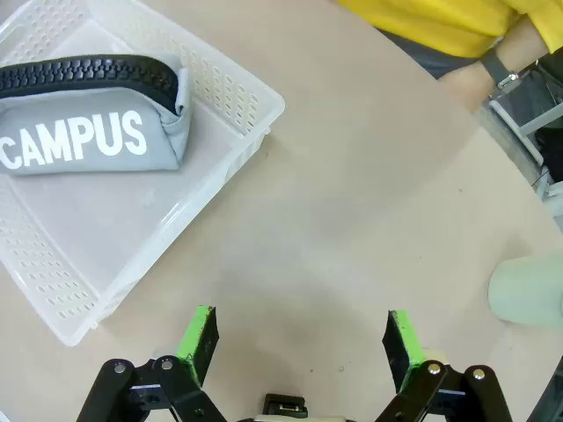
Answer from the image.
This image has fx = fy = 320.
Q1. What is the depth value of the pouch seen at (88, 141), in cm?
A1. Approximately 21.5 centimeters.

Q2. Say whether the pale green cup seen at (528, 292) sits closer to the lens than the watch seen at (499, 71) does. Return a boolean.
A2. True

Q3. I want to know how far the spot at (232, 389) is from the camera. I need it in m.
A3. Approximately 0.234 meters.

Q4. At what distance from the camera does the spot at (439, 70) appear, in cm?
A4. Approximately 35.9 centimeters.

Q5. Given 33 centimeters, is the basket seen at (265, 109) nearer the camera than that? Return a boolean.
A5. True

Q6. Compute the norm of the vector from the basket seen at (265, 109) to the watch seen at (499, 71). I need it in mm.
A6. Approximately 327 millimeters.

